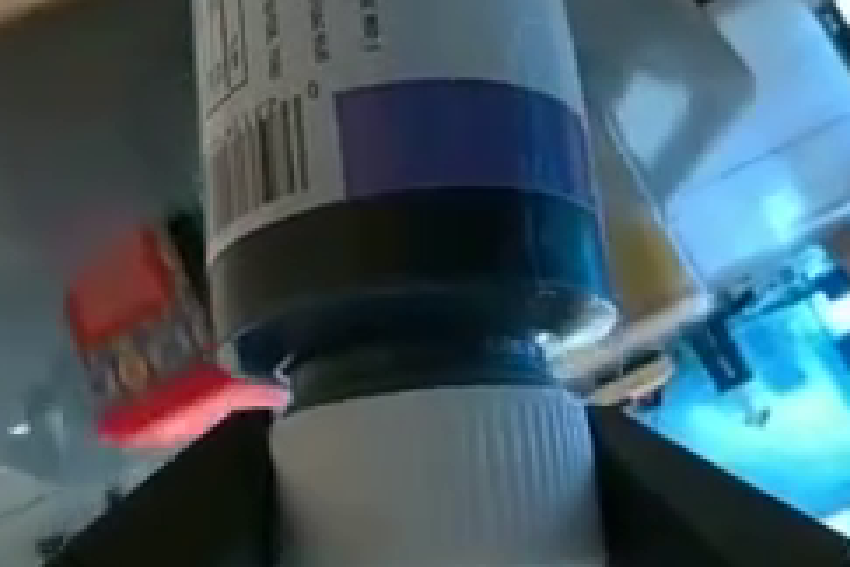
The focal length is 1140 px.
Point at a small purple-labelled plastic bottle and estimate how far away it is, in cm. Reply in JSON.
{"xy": [379, 36], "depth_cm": 9.0}
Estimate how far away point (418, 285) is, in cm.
8.4
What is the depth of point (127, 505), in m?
0.081
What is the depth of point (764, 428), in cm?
380.1
